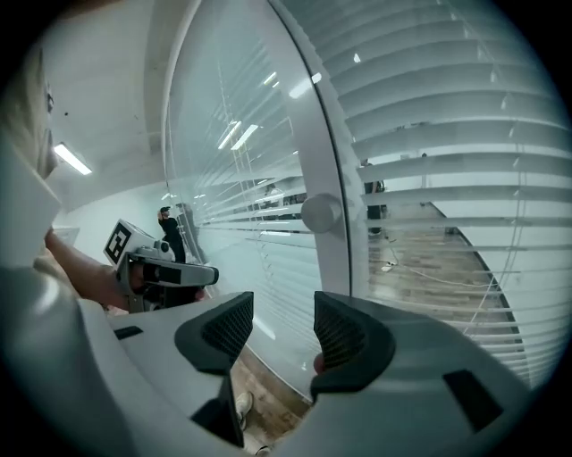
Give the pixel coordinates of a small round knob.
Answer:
[322,215]

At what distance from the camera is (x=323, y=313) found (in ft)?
0.268

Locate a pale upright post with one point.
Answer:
(322,153)

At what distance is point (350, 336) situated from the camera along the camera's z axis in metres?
0.053

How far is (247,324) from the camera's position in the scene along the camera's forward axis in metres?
0.083

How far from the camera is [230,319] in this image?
0.213ft

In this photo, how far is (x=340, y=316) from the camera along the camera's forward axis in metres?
0.063

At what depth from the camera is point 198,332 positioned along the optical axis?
4.3 centimetres

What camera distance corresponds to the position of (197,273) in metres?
0.150

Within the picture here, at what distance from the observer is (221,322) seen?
5.7 centimetres
